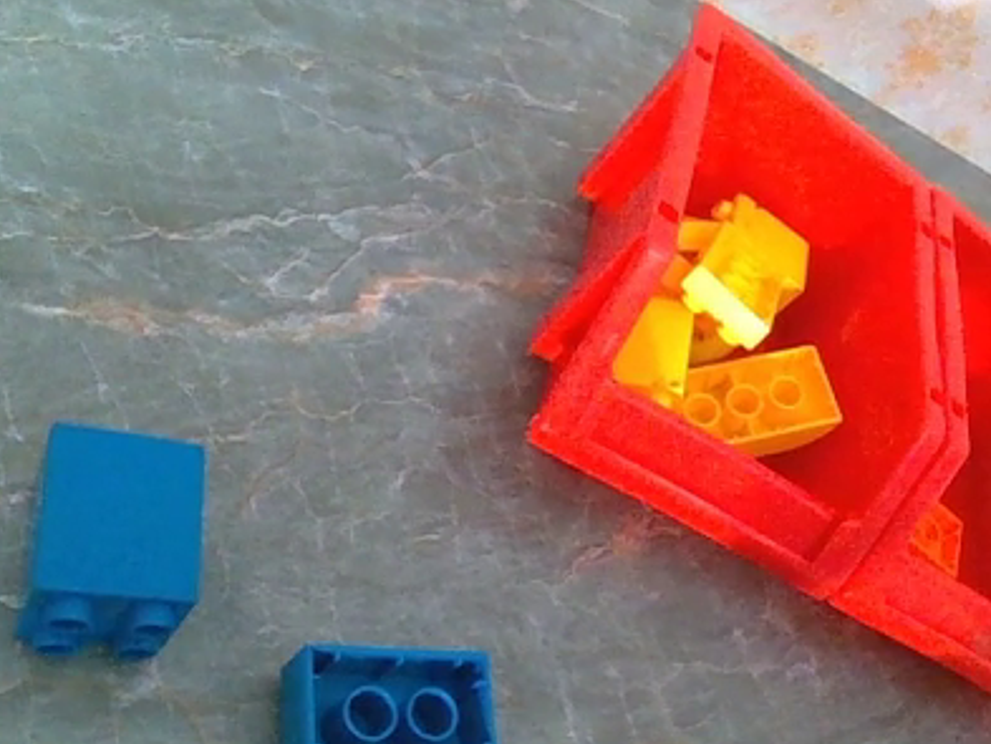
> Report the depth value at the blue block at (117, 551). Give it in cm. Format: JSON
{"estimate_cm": 20.6}
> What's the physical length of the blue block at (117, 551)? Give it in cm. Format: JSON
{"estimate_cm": 4.6}
